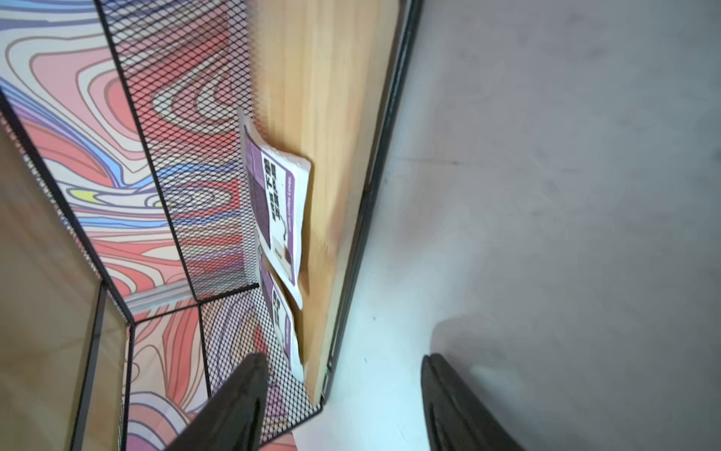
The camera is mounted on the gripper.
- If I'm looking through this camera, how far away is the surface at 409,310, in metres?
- 0.114 m.
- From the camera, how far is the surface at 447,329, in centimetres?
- 9.6 cm.
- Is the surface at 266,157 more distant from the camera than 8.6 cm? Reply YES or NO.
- YES.
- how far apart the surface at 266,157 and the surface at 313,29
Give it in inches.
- 3.3 in.
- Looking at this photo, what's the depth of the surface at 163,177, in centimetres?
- 44.5 cm.
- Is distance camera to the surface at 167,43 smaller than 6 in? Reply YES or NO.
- NO.
